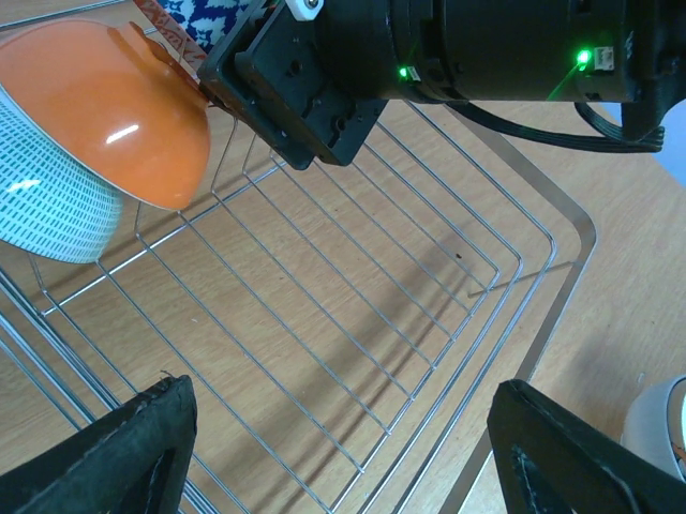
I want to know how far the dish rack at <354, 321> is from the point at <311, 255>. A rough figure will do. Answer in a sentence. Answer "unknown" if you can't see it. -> The actual distance between the dish rack at <354, 321> and the point at <311, 255> is close to 6 cm.
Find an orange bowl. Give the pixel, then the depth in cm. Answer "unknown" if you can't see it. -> <107, 107>, 19 cm
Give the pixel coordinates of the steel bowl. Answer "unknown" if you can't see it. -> unknown
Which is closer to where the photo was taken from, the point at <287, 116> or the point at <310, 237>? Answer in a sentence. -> Between the point at <287, 116> and the point at <310, 237>, the one more in the foreground is the point at <287, 116>.
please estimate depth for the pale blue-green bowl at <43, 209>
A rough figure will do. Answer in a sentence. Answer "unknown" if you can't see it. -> The z-distance from the camera to the pale blue-green bowl at <43, 209> is 16 cm.
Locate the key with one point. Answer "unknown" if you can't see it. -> unknown
